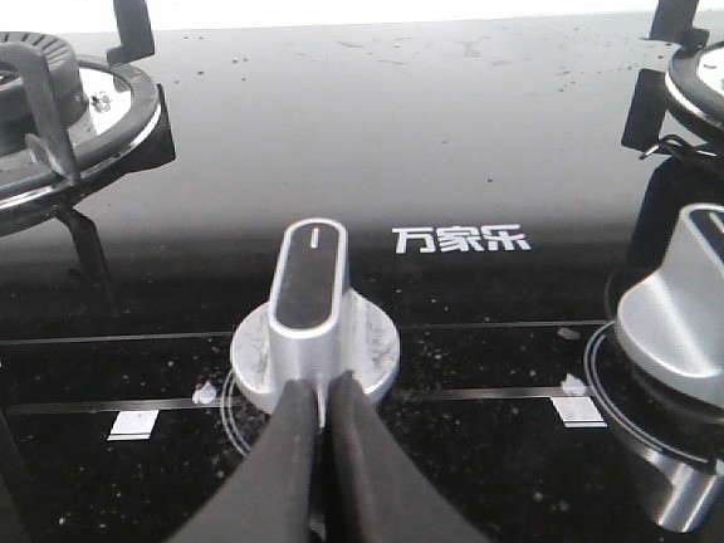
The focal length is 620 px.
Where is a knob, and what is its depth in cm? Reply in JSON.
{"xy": [317, 329], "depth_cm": 13.0}
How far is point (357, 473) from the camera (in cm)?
7.6
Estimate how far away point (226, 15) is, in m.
0.543
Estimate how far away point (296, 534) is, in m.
0.063
